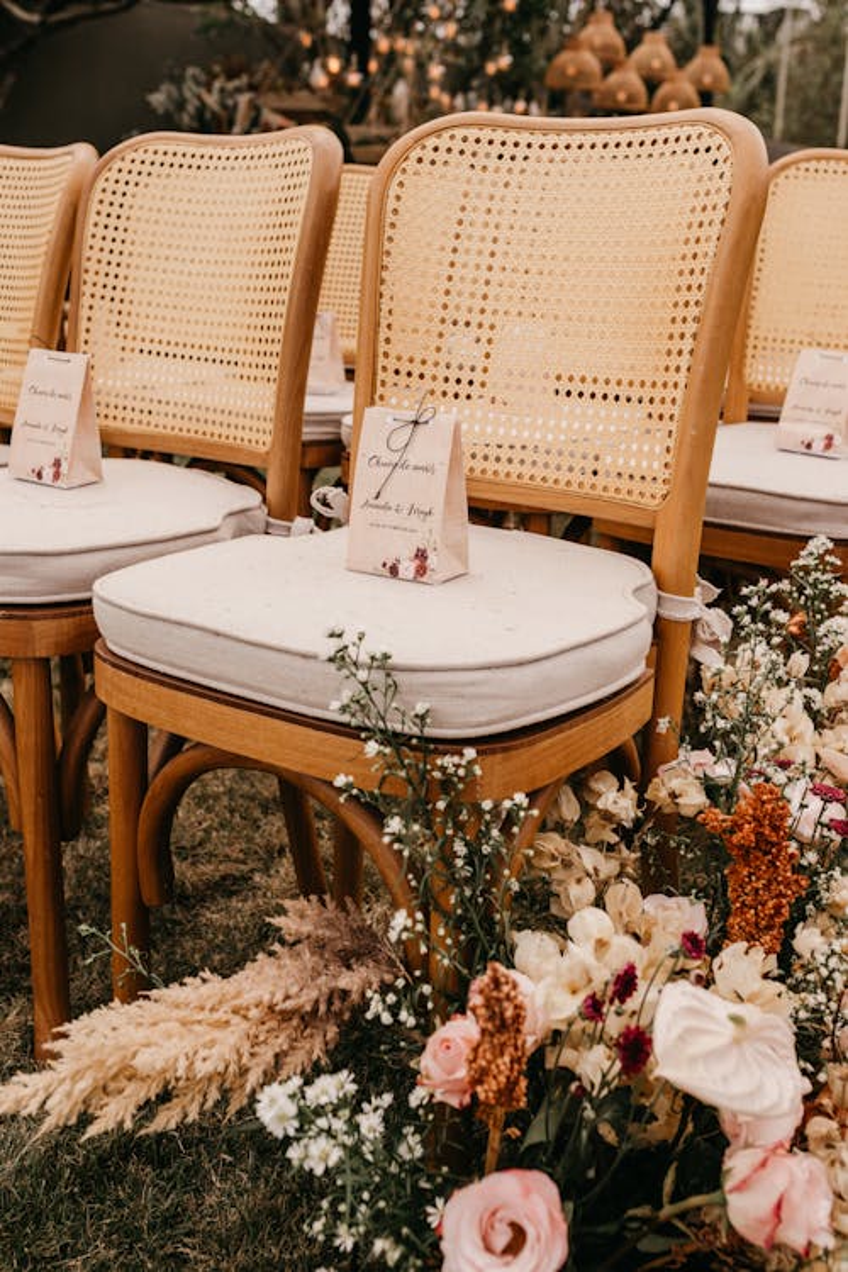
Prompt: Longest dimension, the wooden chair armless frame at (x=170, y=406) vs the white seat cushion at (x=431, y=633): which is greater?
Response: wooden chair armless frame

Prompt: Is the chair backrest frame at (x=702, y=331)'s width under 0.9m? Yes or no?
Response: yes

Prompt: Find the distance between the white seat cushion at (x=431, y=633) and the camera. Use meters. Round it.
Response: 1.3

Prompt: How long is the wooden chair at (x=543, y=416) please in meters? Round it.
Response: 0.9

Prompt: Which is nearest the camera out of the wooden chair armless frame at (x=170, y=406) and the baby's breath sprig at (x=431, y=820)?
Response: baby's breath sprig

